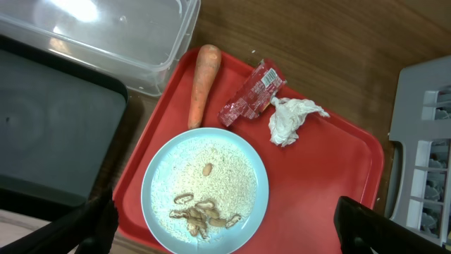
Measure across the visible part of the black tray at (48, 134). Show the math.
Actual size ≈ 19.8 cm
Opposite edges: (13, 211), (67, 61)
Size in the image = √((67 − 13)² + (211 − 61)²) = 159 px
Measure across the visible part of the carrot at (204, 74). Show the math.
Actual size ≈ 12.5 cm
Opposite edges: (191, 128), (212, 45)
Size in the image = √((212 − 191)² + (128 − 45)²) = 86 px
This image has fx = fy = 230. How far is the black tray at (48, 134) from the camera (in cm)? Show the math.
Distance from the camera = focal length × actual size ÷ size in the image = 230 × 19.8 ÷ 159 = 28.6 cm
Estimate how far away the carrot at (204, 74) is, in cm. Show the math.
Distance from the camera = focal length × actual size ÷ size in the image = 230 × 12.5 ÷ 86 = 33.4 cm
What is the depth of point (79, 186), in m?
0.301
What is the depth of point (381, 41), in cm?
47.9
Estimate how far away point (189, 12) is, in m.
0.359
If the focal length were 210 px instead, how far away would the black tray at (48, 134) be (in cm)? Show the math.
Distance from the camera = focal length × actual size ÷ size in the image = 210 × 19.8 ÷ 159 = 26.2 cm
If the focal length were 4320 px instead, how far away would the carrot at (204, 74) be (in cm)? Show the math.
Distance from the camera = focal length × actual size ÷ size in the image = 4320 × 12.5 ÷ 86 = 627.9 cm
